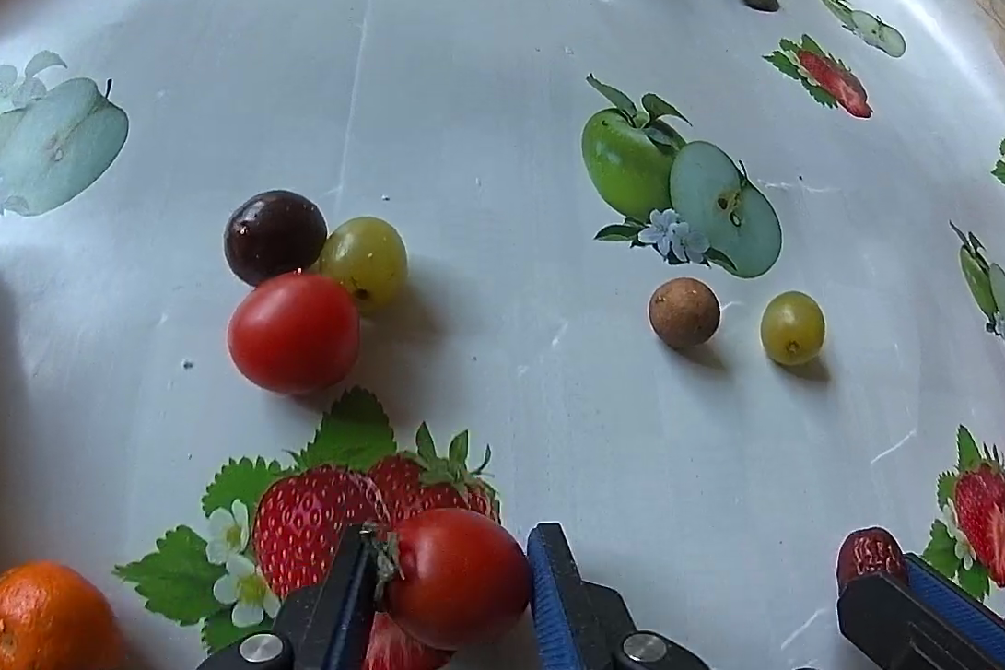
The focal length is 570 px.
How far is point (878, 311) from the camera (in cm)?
19.4
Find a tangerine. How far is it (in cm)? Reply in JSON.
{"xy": [46, 627], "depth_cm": 8.6}
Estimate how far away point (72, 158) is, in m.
0.157
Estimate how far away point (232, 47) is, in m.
0.173
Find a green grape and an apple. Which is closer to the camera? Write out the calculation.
Green grape: pixel (364, 256), depth ~ 14.1 cm
Apple: pixel (711, 194), depth ~ 19.4 cm
Compare the depths: 14.1 < 19.4
Answer: green grape
